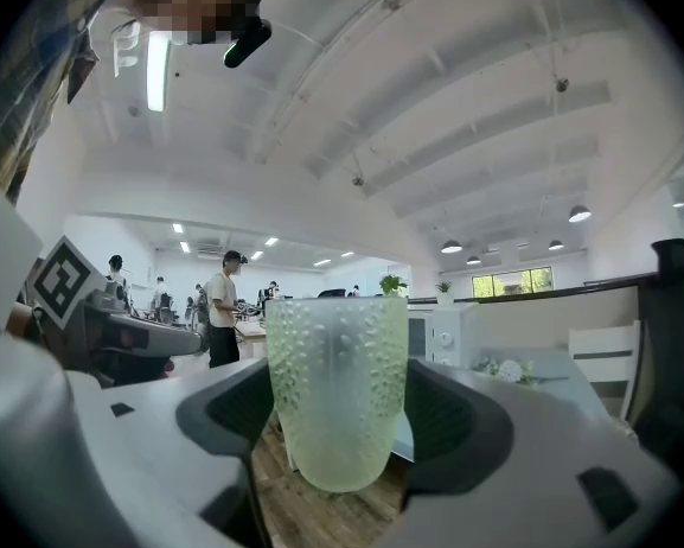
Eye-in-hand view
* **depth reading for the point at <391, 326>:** 0.074 meters
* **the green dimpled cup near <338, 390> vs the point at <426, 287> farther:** the point at <426, 287>
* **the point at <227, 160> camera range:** 2.486 meters
